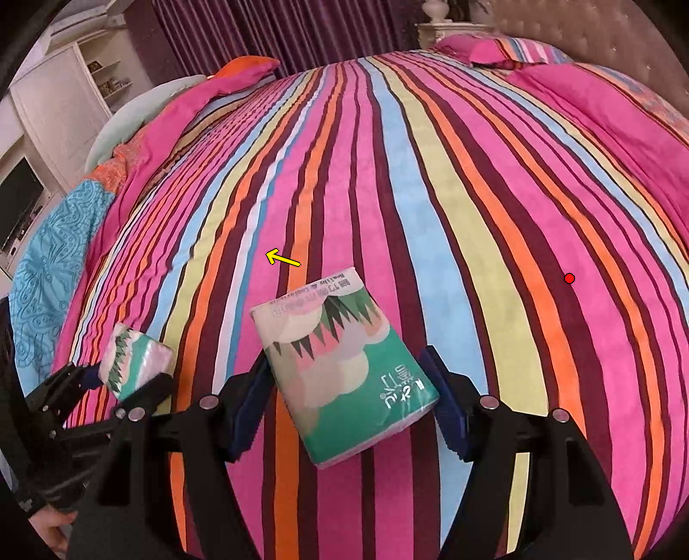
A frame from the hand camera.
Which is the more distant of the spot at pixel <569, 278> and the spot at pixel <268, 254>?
The spot at pixel <268, 254>
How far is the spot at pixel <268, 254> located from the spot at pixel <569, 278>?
25.1 centimetres
